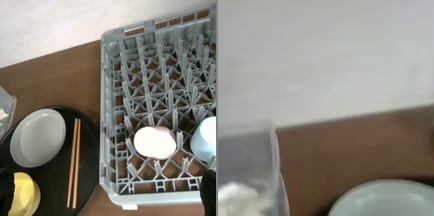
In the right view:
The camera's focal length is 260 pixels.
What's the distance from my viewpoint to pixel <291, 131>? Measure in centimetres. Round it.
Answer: Approximately 62 centimetres.
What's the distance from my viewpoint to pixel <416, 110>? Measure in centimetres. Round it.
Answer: Approximately 70 centimetres.
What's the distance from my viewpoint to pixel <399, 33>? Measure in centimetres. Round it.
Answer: Approximately 64 centimetres.
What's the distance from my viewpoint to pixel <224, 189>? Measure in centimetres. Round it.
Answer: Approximately 37 centimetres.
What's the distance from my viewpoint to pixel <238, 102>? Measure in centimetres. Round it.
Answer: Approximately 60 centimetres.
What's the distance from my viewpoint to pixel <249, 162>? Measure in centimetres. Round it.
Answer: Approximately 43 centimetres.
